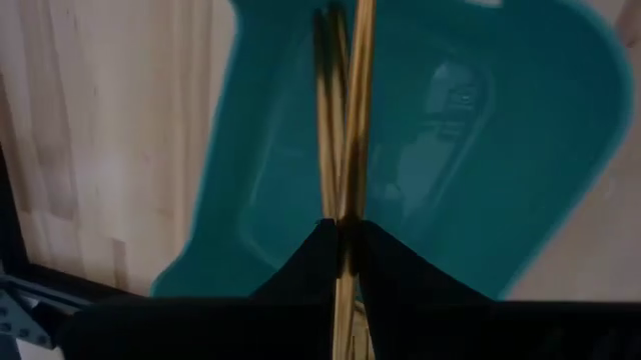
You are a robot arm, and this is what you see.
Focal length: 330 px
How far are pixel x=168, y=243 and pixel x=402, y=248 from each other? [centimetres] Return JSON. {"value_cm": 22.7}
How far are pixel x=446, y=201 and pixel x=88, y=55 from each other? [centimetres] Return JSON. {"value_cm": 24.8}
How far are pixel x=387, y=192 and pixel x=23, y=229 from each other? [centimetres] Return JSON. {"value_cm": 31.7}
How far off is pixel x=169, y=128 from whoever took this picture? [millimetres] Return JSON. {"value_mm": 218}
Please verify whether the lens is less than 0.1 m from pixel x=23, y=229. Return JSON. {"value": false}
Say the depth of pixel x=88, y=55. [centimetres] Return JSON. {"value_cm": 21.0}
